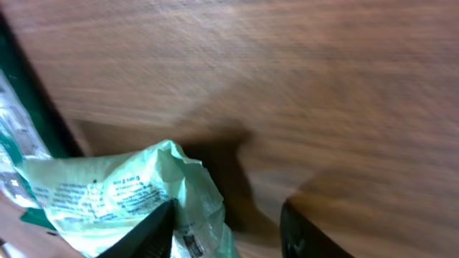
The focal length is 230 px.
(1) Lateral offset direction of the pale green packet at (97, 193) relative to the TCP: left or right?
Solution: left
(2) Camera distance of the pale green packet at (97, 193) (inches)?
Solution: 4
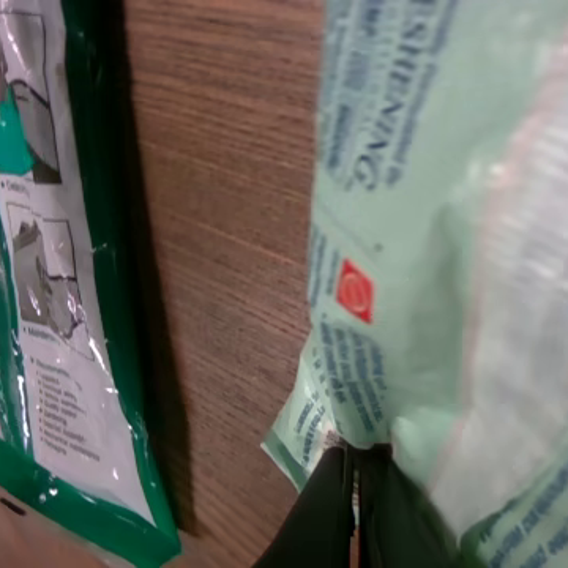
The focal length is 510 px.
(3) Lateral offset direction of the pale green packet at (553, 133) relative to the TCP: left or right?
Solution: right
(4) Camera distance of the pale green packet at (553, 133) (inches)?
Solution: 3
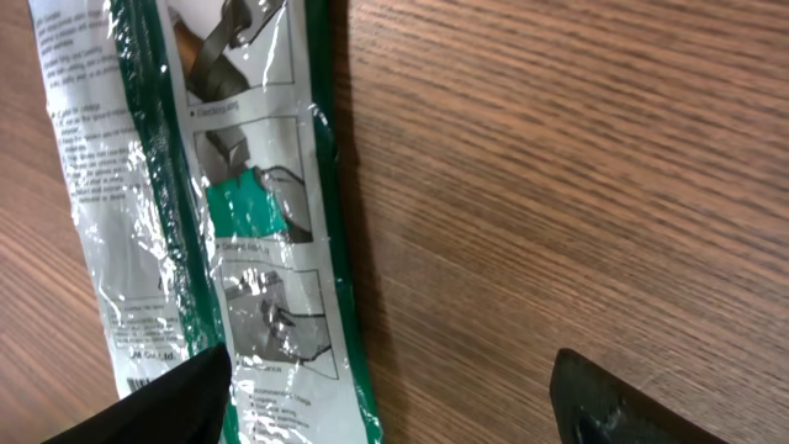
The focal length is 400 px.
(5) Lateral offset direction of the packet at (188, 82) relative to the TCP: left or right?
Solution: left
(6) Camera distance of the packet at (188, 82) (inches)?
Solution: 5
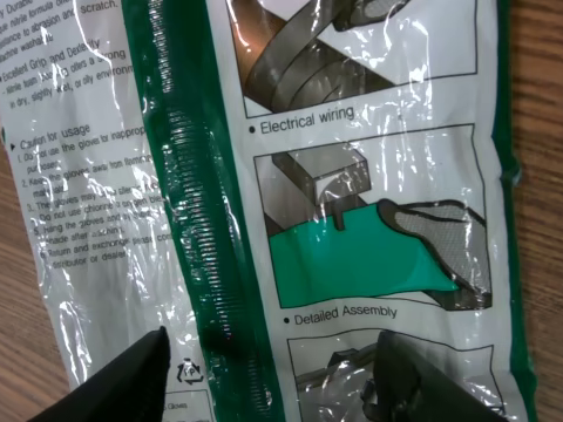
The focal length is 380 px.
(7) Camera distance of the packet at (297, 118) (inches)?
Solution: 3
